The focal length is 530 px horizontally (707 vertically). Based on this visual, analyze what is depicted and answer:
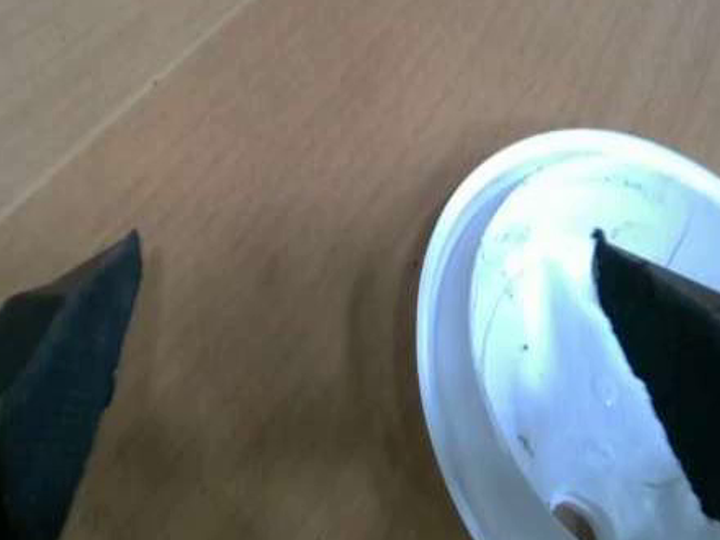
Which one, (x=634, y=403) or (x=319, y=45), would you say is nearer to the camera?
(x=634, y=403)

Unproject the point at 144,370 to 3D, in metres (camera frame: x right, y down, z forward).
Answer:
(-0.065, 0.023, 0.157)

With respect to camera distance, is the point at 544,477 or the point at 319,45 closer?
the point at 544,477

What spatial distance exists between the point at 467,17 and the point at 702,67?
0.09m

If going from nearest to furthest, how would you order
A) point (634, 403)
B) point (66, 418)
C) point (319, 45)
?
point (66, 418) < point (634, 403) < point (319, 45)

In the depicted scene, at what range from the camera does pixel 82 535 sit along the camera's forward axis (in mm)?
141

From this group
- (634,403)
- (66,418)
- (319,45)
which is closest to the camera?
(66,418)

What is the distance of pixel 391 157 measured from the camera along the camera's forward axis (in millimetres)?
185

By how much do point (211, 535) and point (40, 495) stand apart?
76mm

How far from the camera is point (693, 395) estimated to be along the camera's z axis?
9.9 cm

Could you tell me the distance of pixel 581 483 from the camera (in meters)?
0.15

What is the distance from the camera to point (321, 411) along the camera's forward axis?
0.515 ft

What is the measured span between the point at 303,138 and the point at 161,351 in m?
0.07

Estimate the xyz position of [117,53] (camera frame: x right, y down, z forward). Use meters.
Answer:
(-0.093, -0.062, 0.193)

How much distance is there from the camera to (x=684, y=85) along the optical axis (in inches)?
7.94

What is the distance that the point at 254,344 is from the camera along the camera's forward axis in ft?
0.53

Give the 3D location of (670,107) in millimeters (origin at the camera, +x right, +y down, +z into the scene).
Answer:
(110, -44, 198)

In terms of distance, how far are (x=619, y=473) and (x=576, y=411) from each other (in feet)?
0.05

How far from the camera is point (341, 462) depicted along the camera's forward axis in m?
0.15

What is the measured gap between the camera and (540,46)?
0.670 ft

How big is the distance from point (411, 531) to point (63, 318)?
4.02 inches

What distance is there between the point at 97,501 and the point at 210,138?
95 millimetres
